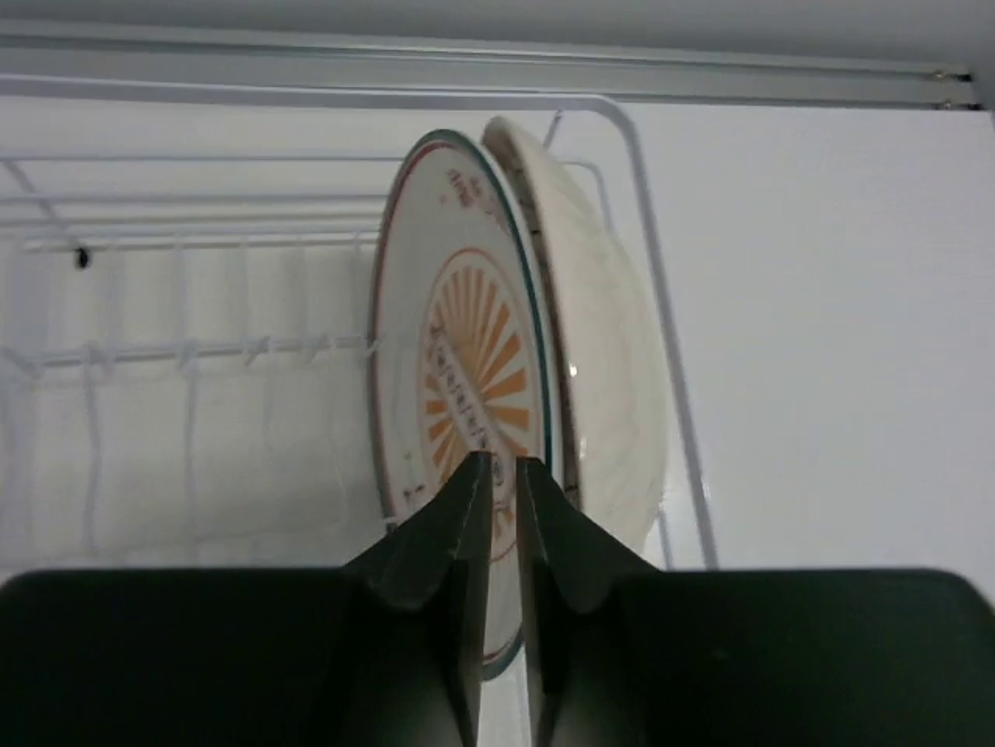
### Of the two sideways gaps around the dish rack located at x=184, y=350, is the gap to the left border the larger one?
no

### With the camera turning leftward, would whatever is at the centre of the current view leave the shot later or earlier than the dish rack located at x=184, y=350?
earlier

